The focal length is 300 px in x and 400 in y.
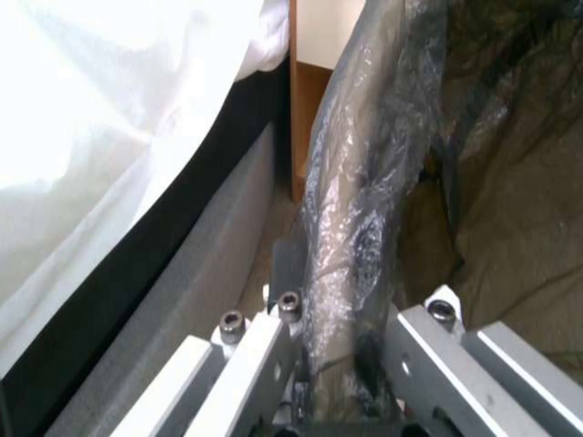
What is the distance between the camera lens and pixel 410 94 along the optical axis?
111mm

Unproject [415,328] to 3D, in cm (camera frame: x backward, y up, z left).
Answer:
(-8.5, -2.3, -3.6)

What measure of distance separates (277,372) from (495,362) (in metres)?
0.060

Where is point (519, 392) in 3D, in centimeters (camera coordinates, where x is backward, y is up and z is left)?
(-7.3, -3.2, -5.7)

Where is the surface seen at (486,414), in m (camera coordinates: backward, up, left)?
(-0.063, -0.032, -0.042)

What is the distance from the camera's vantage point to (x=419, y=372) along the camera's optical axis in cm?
8.3

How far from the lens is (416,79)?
0.112 meters

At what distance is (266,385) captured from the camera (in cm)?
8.3

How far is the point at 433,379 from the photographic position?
0.078m

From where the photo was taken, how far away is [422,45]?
0.111 m

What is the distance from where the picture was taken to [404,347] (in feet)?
0.290

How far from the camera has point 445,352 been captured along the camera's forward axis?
0.078 meters

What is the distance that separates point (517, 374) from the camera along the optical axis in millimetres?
73
